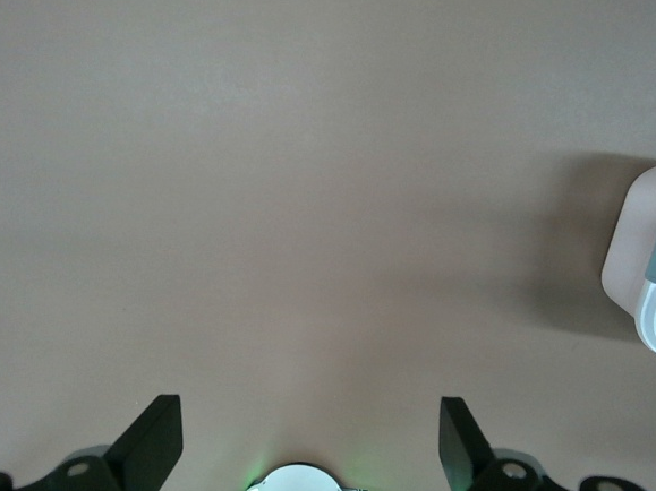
Query: Is the distance from the camera to the surface at (639, 325) greater than the distance to the surface at (318, 377)?
Result: No
Query: the camera and the surface at (328, 424) more than 0.4 m apart?
Result: Yes
Query: How far do you reckon the surface at (318, 377) is from the surface at (559, 420) (m)? Round it.
Result: 0.38 m
Query: How much distance separates the camera from the surface at (359, 399) (m)? Round it.
Result: 0.69 m
Query: Depth to the surface at (487, 344), please. [m] Round it.
Result: 0.65 m
Query: Say the depth of the surface at (559, 420). [m] Round it.
Result: 0.67 m
Query: What depth does the camera see the surface at (54, 170) at (m)? Round it.
Result: 0.63 m
Query: How much is the distance from the surface at (328, 424) to the surface at (487, 344) (m)? Round it.
Result: 0.28 m
